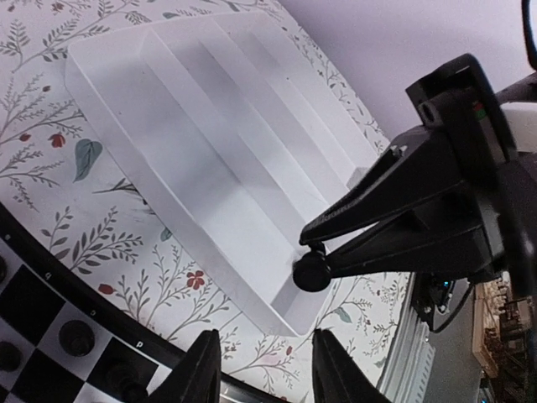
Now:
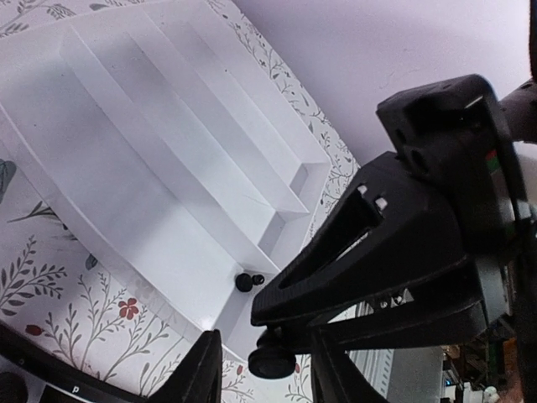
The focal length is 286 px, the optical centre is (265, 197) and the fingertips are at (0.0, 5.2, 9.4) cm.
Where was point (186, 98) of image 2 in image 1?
[252, 98]
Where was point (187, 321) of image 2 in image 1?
[250, 292]
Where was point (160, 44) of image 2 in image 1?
[229, 50]
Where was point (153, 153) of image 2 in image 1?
[223, 141]
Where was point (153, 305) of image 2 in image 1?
[218, 278]
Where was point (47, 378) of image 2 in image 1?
[114, 330]
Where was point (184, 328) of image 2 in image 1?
[244, 303]
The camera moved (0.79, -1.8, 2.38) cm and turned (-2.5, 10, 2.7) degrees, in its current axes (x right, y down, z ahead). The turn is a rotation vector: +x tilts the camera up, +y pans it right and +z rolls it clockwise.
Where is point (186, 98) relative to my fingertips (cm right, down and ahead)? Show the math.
Match in image 1: (252, 98)
Lens distortion: too large to triangulate
Depth by eye: about 24.9 cm
Right of the camera: about -7.4 cm
Down from the camera: about -9.2 cm
From the fingertips = (right, down, depth) - fingertips = (-7.4, -9.2, 24.9) - (0.0, 5.2, 9.4) = (-7.4, -14.4, 15.5) cm
If I closed now, would that point be between the fingertips? no
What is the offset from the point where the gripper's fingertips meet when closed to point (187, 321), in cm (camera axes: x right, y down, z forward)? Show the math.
Match in image 1: (250, 292)
Lens distortion: too large to triangulate
Depth by eye: about 15.0 cm
Right of the camera: about -4.5 cm
Down from the camera: about 7.2 cm
From the fingertips = (right, down, depth) - fingertips = (-4.5, 7.2, 15.0) - (0.0, 5.2, 9.4) = (-4.5, 2.0, 5.6) cm
If I closed now, would that point be between the fingertips? no
